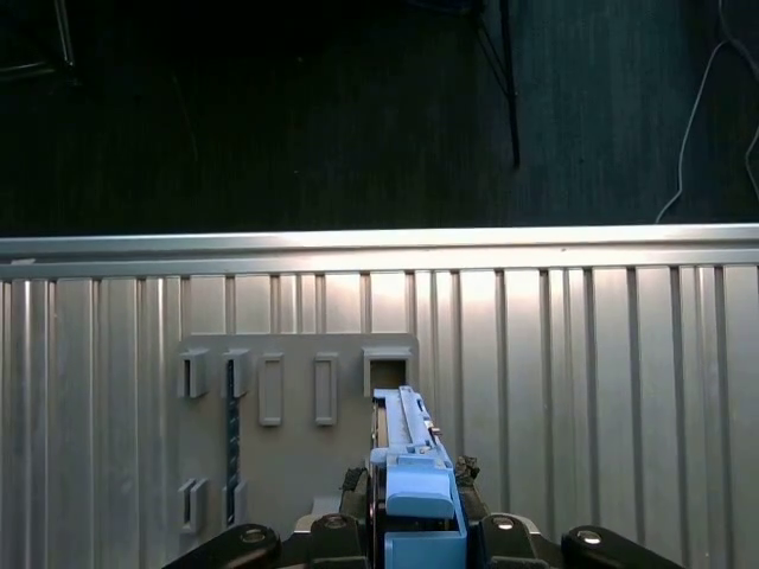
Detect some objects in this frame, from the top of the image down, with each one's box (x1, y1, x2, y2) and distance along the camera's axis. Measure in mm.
1. black metal stand: [0, 0, 75, 82]; 1049 mm
2. black metal stand: [499, 0, 521, 168]; 1062 mm

